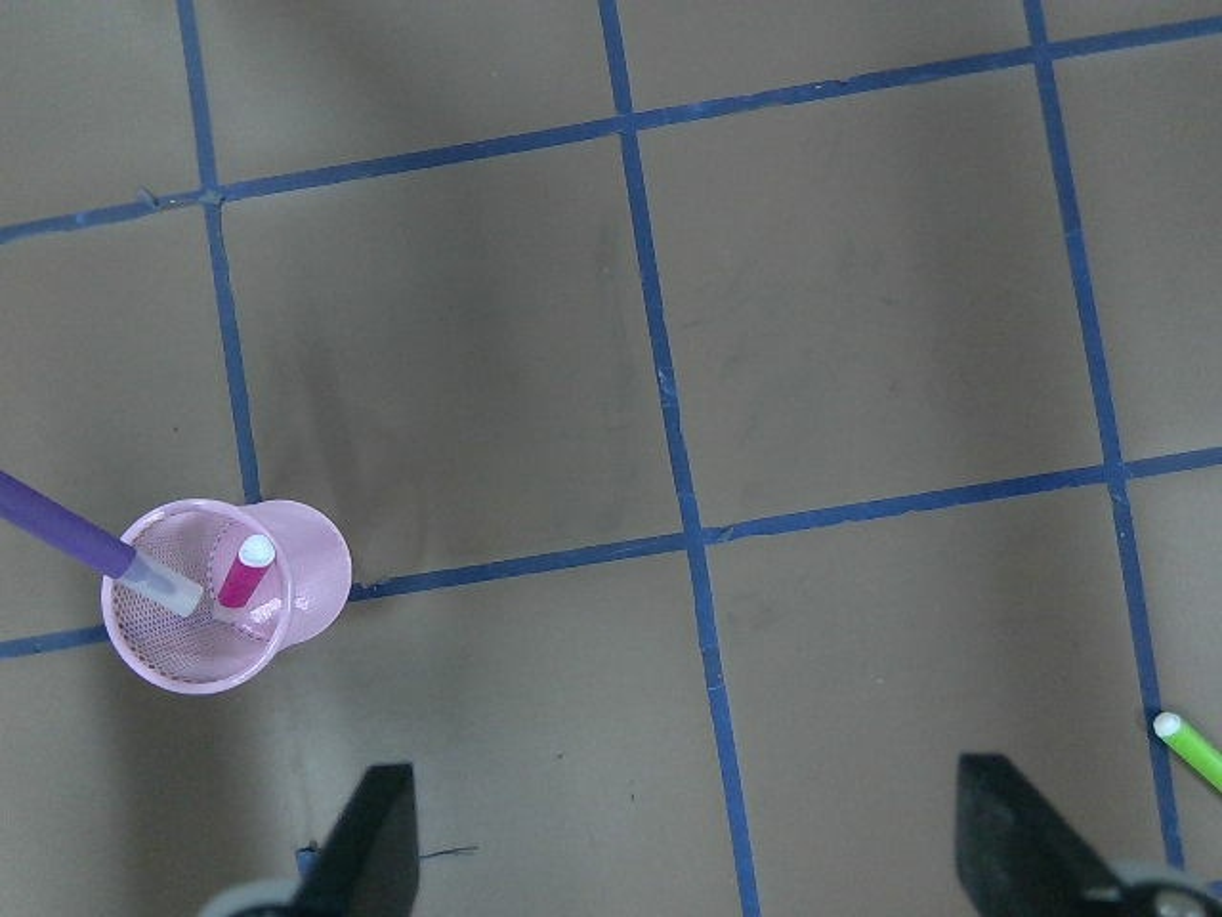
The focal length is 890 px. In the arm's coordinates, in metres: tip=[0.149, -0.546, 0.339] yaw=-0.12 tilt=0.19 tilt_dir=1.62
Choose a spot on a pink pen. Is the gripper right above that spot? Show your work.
Pink pen: pixel (256, 553)
Going straight down, the gripper lands at: (659, 605)
Error right in the image ≈ -0.182 m
Error up in the image ≈ 0.036 m
Image right, in the arm's axes = (cos(yaw), sin(yaw)) = (cos(-0.12), sin(-0.12)) = (0.993, -0.120)
Image up, in the arm's axes = (-sin(yaw), cos(yaw)) = (0.120, 0.993)
Move = error right * image right + error up * image up = -0.182 * (0.993, -0.120) + 0.036 * (0.120, 0.993) = (-0.176, 0.058) m
Goal = tip + move = (0.149, -0.546) + (-0.176, 0.058) = (-0.027, -0.488) m
Length of the move = sqrt((-0.176)^2 + 0.058^2) = 0.185 m
Lined up (within 0.02 m)? 0.185 >= 0.02, so no
